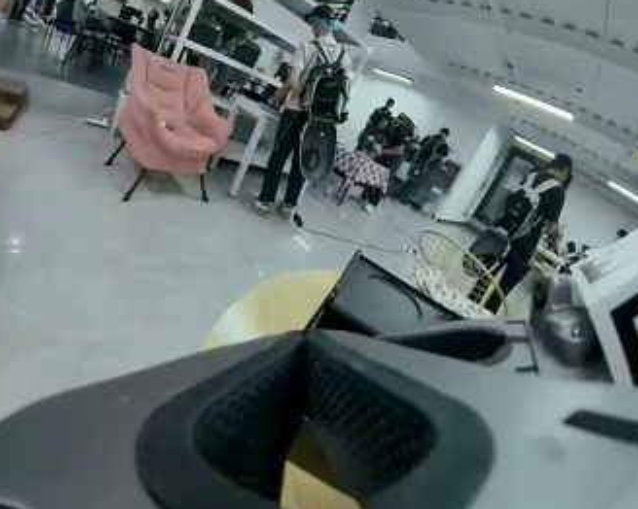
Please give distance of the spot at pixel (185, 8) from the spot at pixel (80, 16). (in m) 1.69 meters
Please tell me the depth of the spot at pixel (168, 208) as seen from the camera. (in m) 1.69 meters
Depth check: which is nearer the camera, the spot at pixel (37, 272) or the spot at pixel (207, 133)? the spot at pixel (37, 272)
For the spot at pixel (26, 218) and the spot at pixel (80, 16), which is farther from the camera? the spot at pixel (80, 16)
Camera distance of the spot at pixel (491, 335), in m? 0.18 meters
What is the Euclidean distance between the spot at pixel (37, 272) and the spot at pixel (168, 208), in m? 0.91 meters
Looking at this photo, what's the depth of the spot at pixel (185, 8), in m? 1.81 meters
